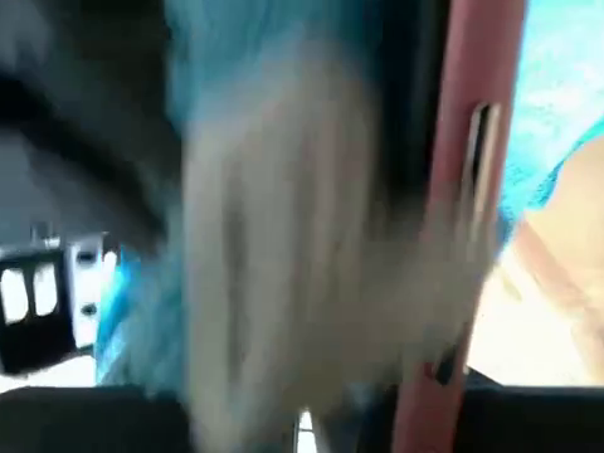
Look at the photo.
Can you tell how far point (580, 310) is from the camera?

243 mm

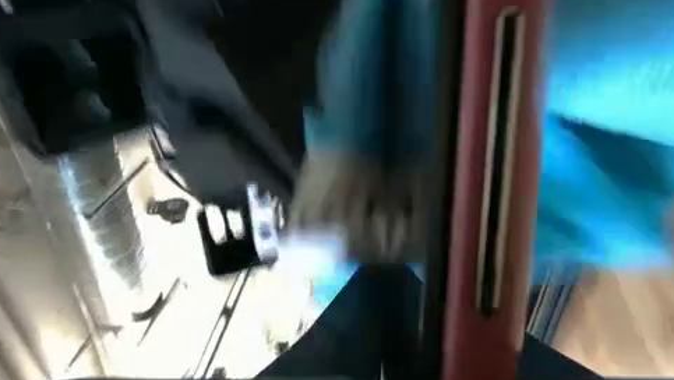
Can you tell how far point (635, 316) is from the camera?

343 mm

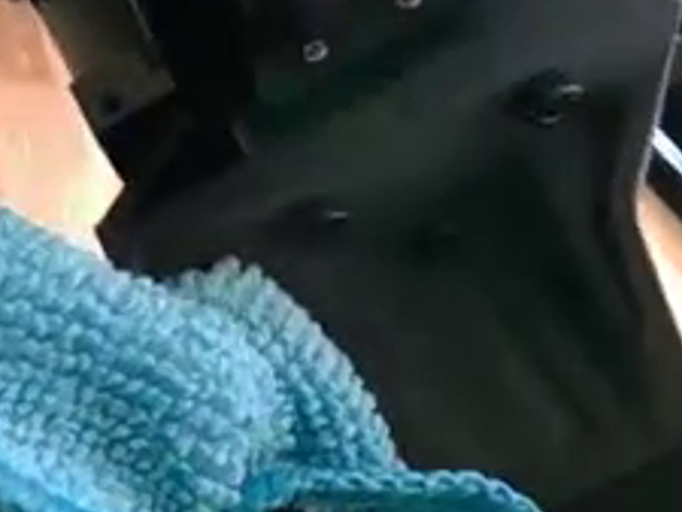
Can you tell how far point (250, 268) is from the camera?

101 mm

